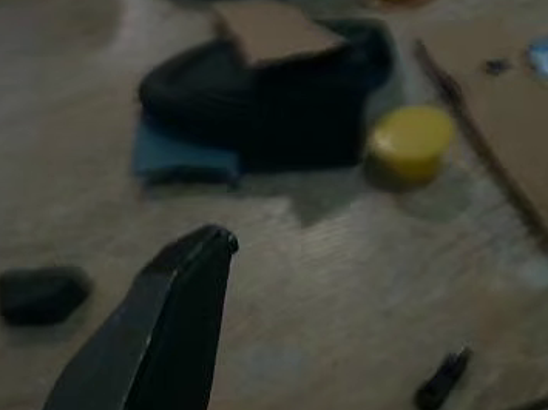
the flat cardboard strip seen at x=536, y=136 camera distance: 228 millimetres
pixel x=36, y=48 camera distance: 376 millimetres
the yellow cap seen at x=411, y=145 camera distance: 223 millimetres
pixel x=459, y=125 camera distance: 246 millimetres
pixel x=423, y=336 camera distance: 183 millimetres
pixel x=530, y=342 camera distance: 173 millimetres
